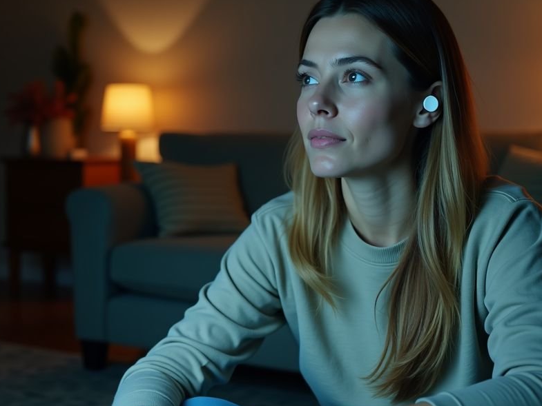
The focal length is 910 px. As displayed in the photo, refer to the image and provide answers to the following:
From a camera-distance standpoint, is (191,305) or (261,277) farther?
(191,305)

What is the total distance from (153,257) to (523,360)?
7.35ft

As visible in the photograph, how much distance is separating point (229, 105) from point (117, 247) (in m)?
1.69

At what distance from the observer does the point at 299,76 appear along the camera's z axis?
4.49 feet

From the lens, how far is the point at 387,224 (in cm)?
137

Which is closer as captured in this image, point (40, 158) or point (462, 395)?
point (462, 395)

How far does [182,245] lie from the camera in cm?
323

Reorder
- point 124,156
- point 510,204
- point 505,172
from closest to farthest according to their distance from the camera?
point 510,204 → point 505,172 → point 124,156

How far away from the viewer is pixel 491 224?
1241 mm

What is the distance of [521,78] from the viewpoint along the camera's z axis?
4008 mm

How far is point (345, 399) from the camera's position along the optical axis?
136 cm

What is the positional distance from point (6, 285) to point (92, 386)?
8.26 ft

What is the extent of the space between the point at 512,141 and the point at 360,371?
2.28m

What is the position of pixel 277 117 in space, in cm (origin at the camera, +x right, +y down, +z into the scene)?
(3, -44, 465)

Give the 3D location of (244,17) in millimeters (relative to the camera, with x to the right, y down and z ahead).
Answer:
(-141, -973, 4733)

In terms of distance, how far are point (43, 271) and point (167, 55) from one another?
1.54 m

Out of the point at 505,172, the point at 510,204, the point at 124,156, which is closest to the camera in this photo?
the point at 510,204

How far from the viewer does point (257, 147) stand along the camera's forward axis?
12.6ft

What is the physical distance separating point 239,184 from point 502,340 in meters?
2.73

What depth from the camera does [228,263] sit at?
1.41 m

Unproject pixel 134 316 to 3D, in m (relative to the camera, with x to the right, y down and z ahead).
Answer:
(-0.48, 0.40, 3.24)

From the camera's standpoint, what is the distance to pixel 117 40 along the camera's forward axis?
5202 mm

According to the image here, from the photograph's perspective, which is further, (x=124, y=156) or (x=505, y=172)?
(x=124, y=156)
